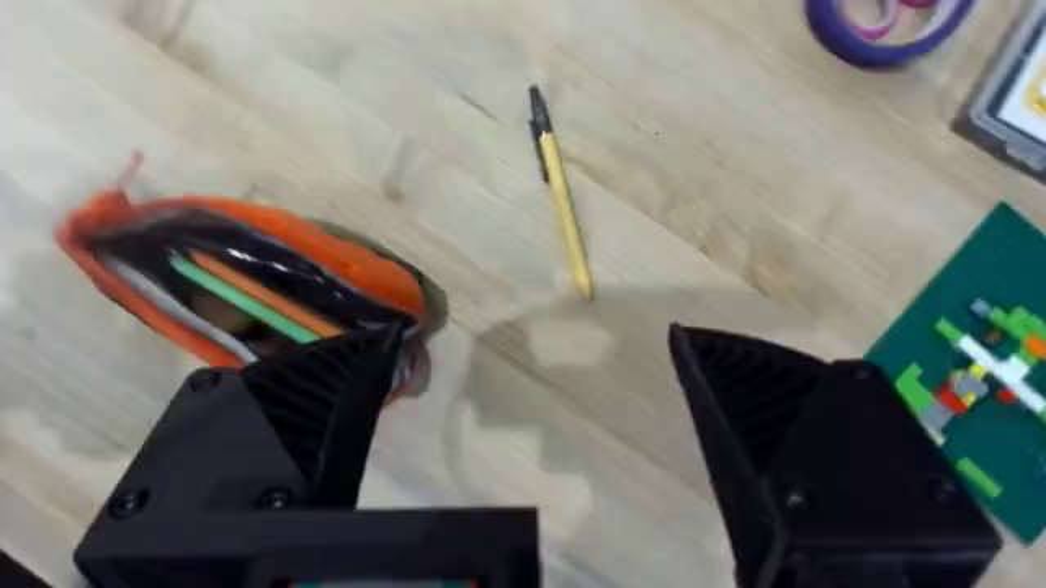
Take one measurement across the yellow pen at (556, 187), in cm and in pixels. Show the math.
Actual size: about 14.8 cm
Opposite edges: (531, 87), (585, 297)
Apparent size = sqrt((585 - 531)^2 + (297 - 87)^2) = 217 px
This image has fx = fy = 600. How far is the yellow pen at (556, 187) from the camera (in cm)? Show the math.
Depth = focal length * actual size / apparent size = 600 * 14.8 / 217 = 40.9 cm
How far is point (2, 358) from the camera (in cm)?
42.5
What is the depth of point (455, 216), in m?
0.42
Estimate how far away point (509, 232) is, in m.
0.41
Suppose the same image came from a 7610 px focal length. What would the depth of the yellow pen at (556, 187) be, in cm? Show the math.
Depth = focal length * actual size / apparent size = 7610 * 14.8 / 217 = 519.0 cm
